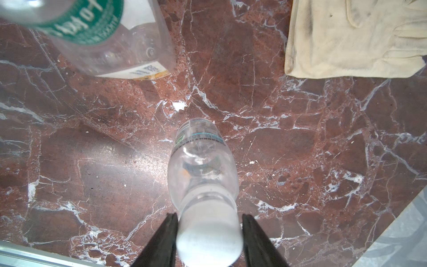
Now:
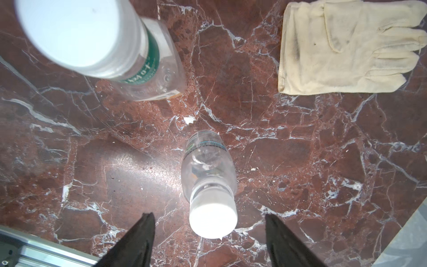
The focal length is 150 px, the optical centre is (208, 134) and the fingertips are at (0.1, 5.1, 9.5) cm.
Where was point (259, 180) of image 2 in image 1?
[257, 174]
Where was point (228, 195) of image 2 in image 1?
[227, 206]
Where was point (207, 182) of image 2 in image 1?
[202, 192]
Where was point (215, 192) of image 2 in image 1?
[212, 204]
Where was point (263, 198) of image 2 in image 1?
[261, 193]
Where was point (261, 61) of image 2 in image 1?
[267, 34]
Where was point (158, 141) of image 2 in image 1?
[142, 131]
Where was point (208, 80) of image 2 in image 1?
[202, 57]
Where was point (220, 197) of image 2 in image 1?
[219, 211]
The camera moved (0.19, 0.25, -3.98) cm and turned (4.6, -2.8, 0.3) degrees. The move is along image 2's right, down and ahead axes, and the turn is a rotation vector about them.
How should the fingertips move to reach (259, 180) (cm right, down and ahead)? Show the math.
Match in image 1: (257, 174)
Lens distortion: small
Corrected for the turn = (257, 174) rotated by (-4.6, 2.8, -0.3) degrees = (267, 188)
Disparity in x = 267 - 259 = 8 px, too small to triangulate
Estimated depth ≈ 30.9 cm
Right of the camera ≈ 10.4 cm
Down from the camera ≈ 8.8 cm
From the fingertips = (right, down, depth) - fingertips = (10.4, 8.8, 30.9) - (0.1, 5.1, 9.5) = (10.3, 3.7, 21.4) cm
Between the fingers? no
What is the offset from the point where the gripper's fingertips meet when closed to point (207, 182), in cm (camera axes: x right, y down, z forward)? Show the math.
Match in image 1: (202, 192)
Lens distortion: small
Corrected for the turn = (202, 192) rotated by (-4.6, 2.8, -0.3) degrees = (210, 206)
Disparity in y = 206 - 182 = 24 px
Pixels from centre = 206 - 134 = 72 px
Depth = (focal length * move down - pixels from centre * move ahead) / disparity = (150 * 0.25 - 72 * (-3.98)) / 24 = (37.5 - (-286.56)) / 24 = 324.06 / 24 = 13.5 cm
Right of the camera ≈ -0.1 cm
Down from the camera ≈ 4.0 cm
From the fingertips = (right, down, depth) - fingertips = (-0.1, 4.0, 13.5) - (0.1, 5.1, 9.5) = (-0.2, -1.1, 4.0) cm
Between the fingers? no
